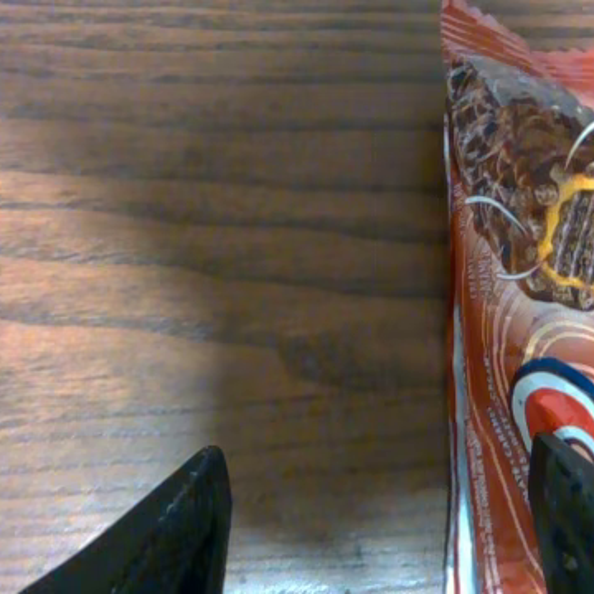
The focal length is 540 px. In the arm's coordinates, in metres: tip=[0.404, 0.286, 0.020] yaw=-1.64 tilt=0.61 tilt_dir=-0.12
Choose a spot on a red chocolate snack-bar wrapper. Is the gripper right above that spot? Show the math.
Red chocolate snack-bar wrapper: at (548, 335)
Going straight down, the gripper lands at: (362, 470)
Offset right in the image ≈ 0.034 m
Offset up in the image ≈ 0.027 m
Image right, in the arm's axes = (cos(yaw), sin(yaw)) = (cos(-1.64), sin(-1.64)) = (-0.069, -0.998)
Image up, in the arm's axes = (-sin(yaw), cos(yaw)) = (0.998, -0.069)
Move = offset right * image right + offset up * image up = 0.034 * (-0.069, -0.998) + 0.027 * (0.998, -0.069) = (0.025, -0.036) m
Goal = tip + move = (0.404, 0.286) + (0.025, -0.036) = (0.429, 0.250) m
Length of the move = sqrt(0.025^2 + (-0.036)^2) = 0.044 m
Lined up (within 0.02 m)? 0.044 >= 0.02, so no
